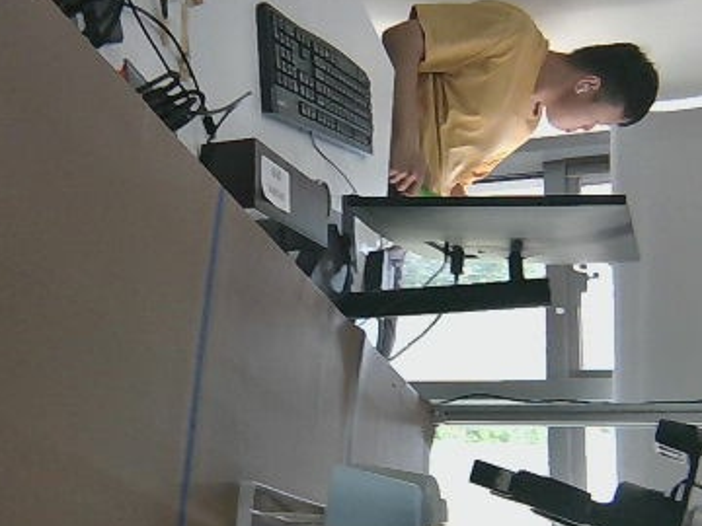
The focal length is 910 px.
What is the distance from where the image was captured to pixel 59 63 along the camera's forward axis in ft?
2.062

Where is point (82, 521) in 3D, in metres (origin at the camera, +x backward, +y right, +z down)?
(-0.611, -0.187, 0.180)

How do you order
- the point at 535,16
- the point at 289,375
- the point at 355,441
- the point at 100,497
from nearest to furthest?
1. the point at 100,497
2. the point at 289,375
3. the point at 355,441
4. the point at 535,16

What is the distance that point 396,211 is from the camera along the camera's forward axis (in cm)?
109.2

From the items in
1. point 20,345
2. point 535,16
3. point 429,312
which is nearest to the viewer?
point 20,345

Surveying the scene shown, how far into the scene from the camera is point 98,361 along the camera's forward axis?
645 millimetres

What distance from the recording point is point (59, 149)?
0.621 meters

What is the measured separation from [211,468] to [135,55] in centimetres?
42.3

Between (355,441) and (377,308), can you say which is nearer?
(355,441)

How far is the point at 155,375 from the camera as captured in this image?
28.22 inches

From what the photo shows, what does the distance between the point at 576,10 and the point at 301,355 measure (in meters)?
1.840

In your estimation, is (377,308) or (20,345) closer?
(20,345)

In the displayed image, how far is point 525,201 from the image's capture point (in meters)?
1.031

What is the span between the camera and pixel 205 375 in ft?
2.620

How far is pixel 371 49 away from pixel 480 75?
62.3 cm

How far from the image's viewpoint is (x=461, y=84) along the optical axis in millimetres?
2276

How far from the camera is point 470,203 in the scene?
1.050 metres

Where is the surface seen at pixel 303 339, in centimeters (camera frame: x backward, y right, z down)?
(-102.0, -5.4, 8.7)

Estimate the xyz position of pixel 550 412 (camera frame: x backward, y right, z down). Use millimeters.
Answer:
(-1438, 313, 235)

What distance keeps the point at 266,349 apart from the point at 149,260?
0.776ft

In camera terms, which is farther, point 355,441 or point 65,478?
point 355,441

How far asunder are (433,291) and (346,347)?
0.704ft

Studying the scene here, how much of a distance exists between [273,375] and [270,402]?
0.031m
